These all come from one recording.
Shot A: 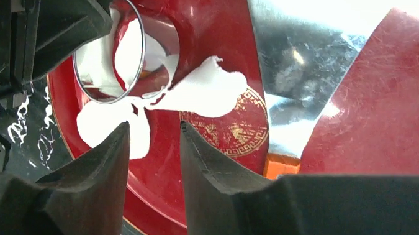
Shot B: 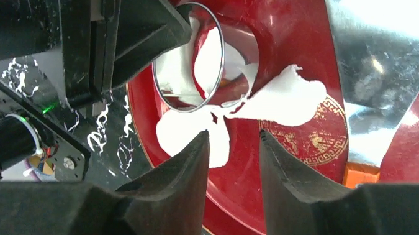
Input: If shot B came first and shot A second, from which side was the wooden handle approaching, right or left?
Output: Right
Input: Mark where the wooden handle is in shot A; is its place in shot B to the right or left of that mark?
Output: Right
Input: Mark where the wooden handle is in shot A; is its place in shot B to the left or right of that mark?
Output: Right
